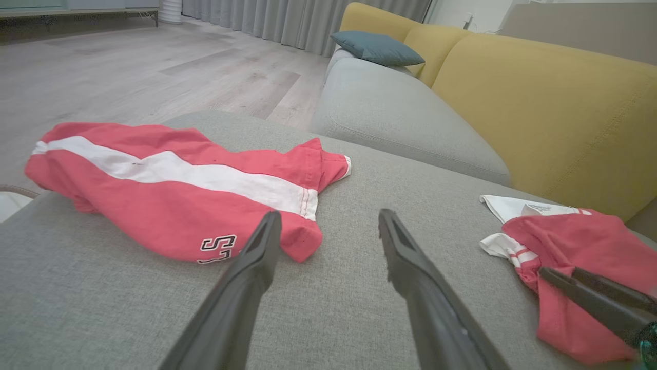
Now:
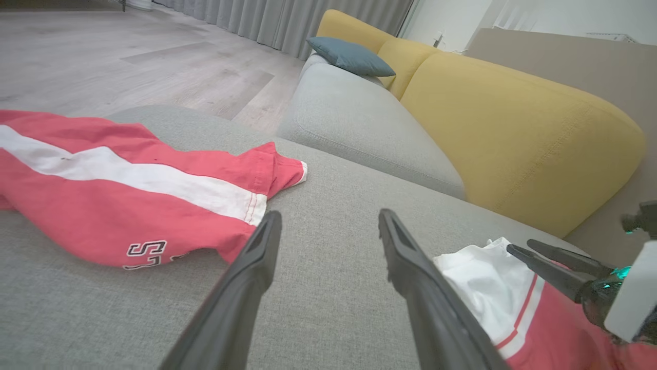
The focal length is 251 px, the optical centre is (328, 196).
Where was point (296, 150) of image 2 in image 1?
[336, 145]
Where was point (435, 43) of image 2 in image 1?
[465, 25]
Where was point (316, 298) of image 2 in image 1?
[376, 289]
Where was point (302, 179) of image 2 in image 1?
[347, 173]
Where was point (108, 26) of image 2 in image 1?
[144, 42]
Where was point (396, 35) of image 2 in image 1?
[422, 21]
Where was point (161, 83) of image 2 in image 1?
[196, 91]
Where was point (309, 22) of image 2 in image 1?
[331, 18]
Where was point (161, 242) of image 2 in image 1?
[231, 237]
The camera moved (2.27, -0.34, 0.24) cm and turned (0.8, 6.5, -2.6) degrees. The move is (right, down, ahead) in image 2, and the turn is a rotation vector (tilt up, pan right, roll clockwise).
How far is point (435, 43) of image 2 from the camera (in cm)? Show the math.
Match in image 1: (465, 25)
Lens distortion: small
Corrected for the turn = (465, 25) rotated by (-0.8, -6.5, 2.6) degrees = (436, 44)
Parallax in x = 436 - 435 = 1 px, too small to triangulate
Depth by eye ~ 207.9 cm
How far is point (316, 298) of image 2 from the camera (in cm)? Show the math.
Match in image 1: (376, 289)
Lens distortion: small
Corrected for the turn = (376, 289) rotated by (-0.8, -6.5, 2.6) degrees = (343, 293)
Parallax in x = 343 - 316 = 27 px
Pixels from centre = 343 - 328 = 15 px
Depth = (focal length * move right - pixels from centre * move ahead) / parallax = (251 * 2.27 - 15 * 0.24) / 27 = (569.77 - 3.6) / 27 = 566.17 / 27 = 21.0 cm
